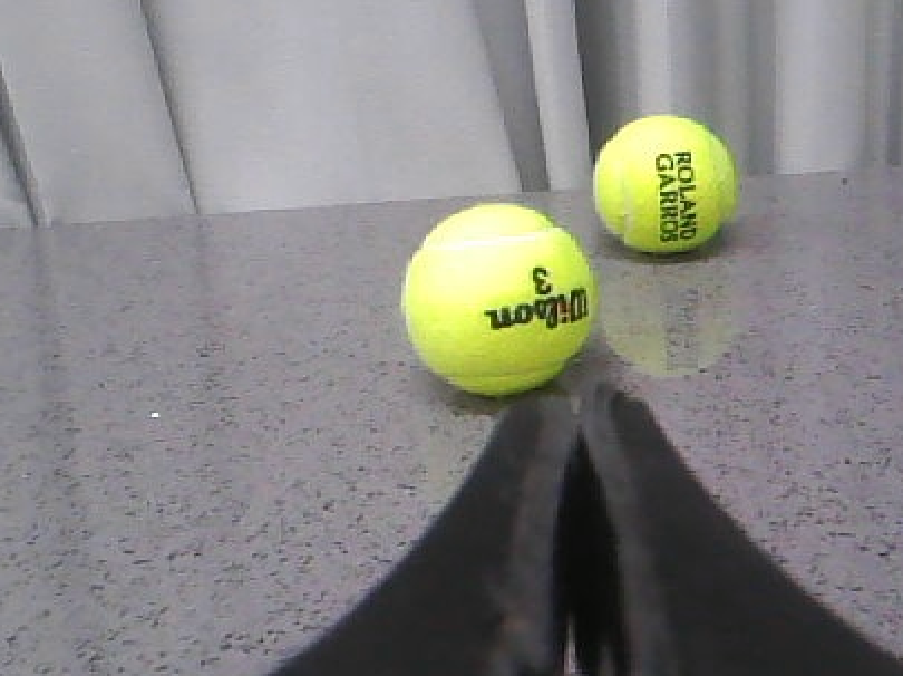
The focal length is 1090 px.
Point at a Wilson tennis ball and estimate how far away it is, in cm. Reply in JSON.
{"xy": [498, 284], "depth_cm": 36.2}
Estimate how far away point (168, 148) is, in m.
0.656
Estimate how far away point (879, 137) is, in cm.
67.7
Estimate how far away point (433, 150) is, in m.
0.662
